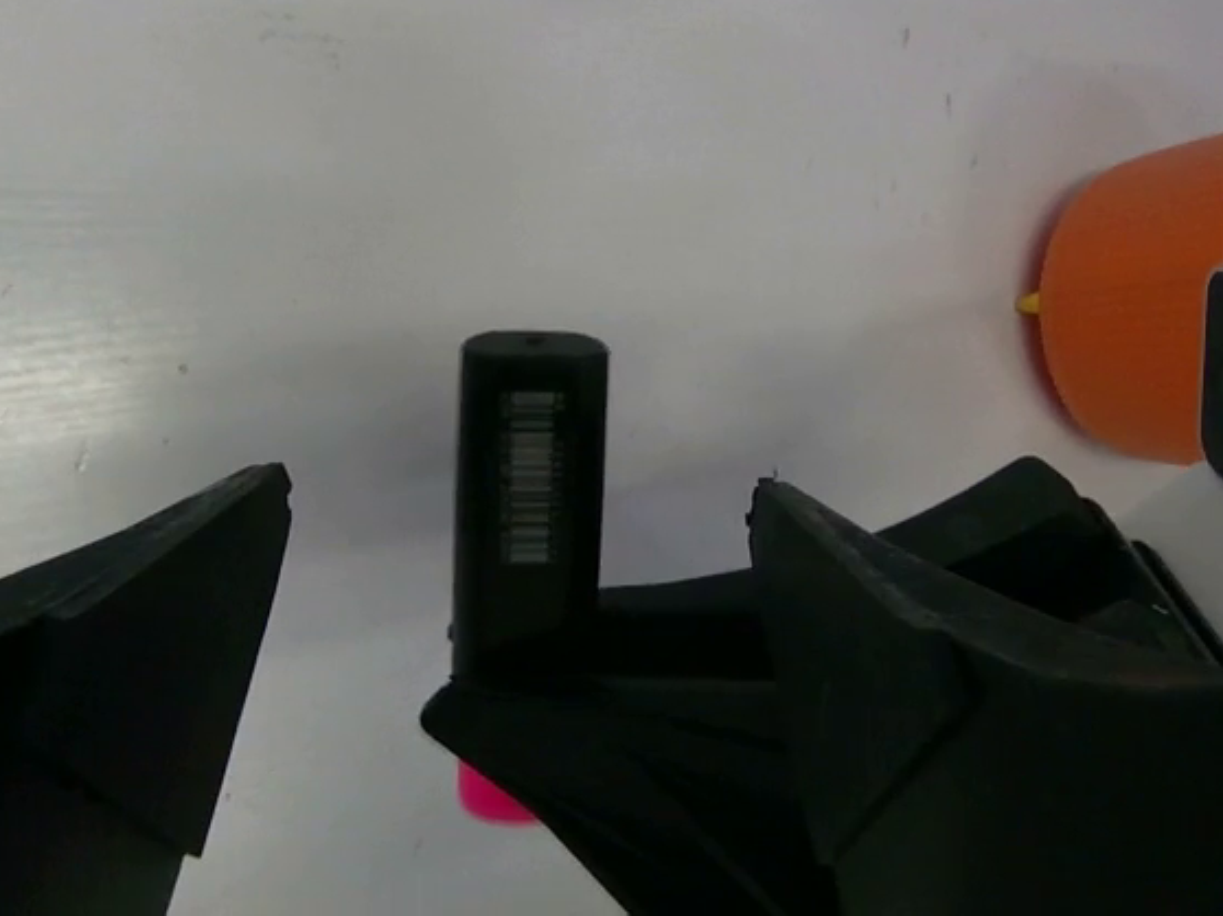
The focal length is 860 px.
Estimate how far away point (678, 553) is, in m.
0.33
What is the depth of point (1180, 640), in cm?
12.9
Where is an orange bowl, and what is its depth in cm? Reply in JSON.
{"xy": [1151, 303], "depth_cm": 33.6}
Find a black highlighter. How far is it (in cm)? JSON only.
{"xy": [531, 511], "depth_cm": 15.2}
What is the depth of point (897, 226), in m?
0.38
